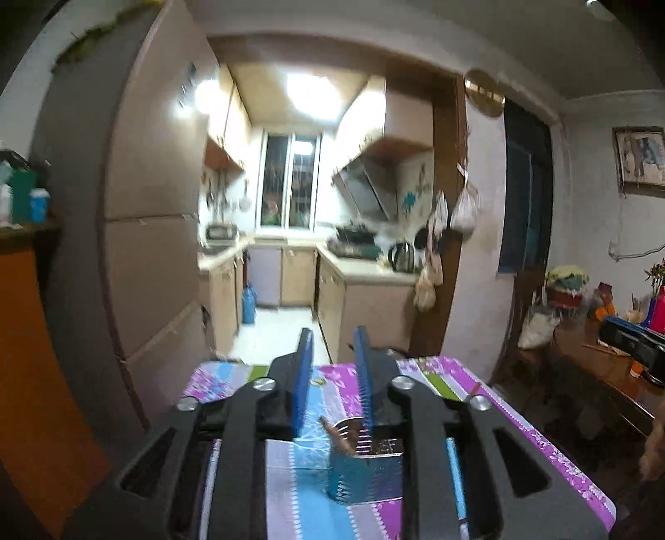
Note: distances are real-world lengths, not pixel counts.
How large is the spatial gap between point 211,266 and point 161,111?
3.610ft

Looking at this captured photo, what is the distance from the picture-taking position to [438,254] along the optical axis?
4.591 ft

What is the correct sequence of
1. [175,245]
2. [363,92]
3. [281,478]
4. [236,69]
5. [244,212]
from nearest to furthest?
[281,478] < [175,245] < [236,69] < [363,92] < [244,212]

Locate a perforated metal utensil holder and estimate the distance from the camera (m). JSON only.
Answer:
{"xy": [366, 465], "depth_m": 0.254}

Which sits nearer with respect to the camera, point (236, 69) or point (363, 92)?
point (236, 69)

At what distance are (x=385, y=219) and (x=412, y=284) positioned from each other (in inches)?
34.05

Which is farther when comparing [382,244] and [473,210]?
[382,244]

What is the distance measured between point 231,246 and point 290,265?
2.459 ft

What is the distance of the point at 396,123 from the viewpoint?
4.481 ft

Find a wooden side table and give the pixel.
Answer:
[603,366]

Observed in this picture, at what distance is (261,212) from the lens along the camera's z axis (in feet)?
10.66

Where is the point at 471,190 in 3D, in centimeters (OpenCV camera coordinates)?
(75.2, -45.9, 119.4)

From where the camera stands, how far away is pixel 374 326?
5.394ft

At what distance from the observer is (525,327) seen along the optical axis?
1.41 metres

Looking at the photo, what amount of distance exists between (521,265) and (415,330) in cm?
98.1

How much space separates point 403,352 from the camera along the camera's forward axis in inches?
65.58

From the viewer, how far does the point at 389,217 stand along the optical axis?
208.7 centimetres

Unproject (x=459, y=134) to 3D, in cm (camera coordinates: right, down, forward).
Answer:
(70.6, -79.3, 115.8)

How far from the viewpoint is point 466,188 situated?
119.6 centimetres

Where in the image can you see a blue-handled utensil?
(455, 478)

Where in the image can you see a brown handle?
(337, 436)
